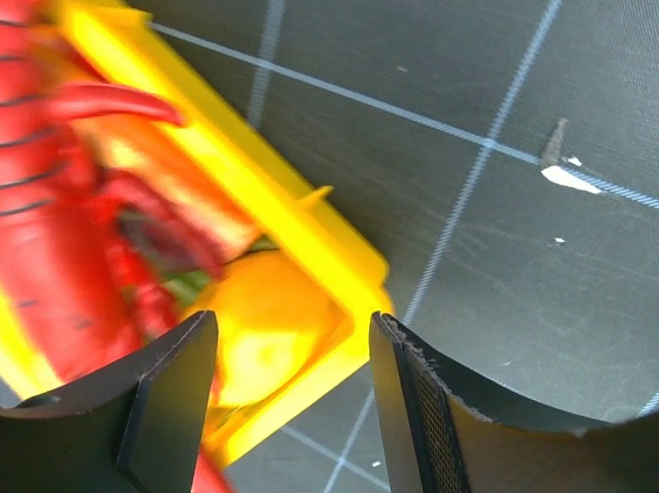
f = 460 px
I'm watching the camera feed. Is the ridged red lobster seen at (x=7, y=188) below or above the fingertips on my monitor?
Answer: above
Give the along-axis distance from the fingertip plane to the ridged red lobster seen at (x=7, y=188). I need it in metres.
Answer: 0.04
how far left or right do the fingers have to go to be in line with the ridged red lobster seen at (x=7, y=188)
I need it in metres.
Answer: left: 0.10
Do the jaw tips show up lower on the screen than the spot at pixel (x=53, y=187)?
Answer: yes
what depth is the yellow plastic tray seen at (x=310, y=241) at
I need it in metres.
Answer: 0.18
